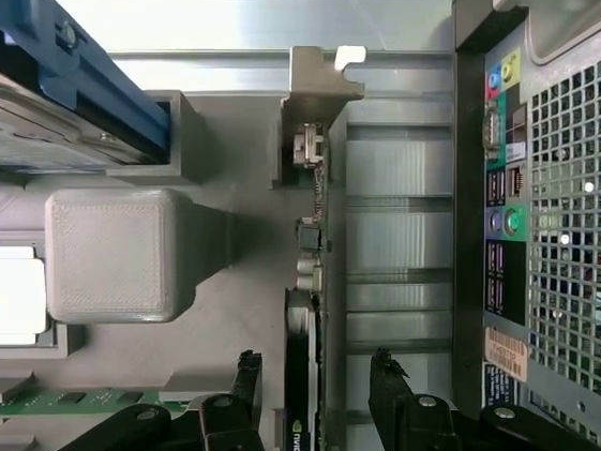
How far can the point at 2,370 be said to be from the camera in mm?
219

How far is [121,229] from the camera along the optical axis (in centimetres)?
8.5

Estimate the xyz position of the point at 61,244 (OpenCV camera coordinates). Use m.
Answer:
(-0.049, 0.004, 0.085)

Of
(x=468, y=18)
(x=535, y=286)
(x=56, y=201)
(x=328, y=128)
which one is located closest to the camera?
(x=56, y=201)

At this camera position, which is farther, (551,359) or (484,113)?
(484,113)

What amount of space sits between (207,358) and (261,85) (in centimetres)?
15.2

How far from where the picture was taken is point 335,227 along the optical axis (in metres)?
0.229

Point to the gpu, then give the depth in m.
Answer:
[302, 320], 0.153 m

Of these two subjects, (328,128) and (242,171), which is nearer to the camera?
(328,128)

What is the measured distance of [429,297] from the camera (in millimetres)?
235

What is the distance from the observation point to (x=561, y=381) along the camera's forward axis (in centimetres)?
15.6

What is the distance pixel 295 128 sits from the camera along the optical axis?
154 millimetres

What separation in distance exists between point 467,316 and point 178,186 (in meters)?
0.166

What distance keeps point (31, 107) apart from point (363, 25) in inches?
7.21

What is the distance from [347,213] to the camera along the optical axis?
235mm

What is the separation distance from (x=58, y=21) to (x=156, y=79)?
5.54 inches

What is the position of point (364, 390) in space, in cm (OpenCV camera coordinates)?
(3.6, 9.3, 23.5)

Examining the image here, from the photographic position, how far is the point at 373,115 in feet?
0.772
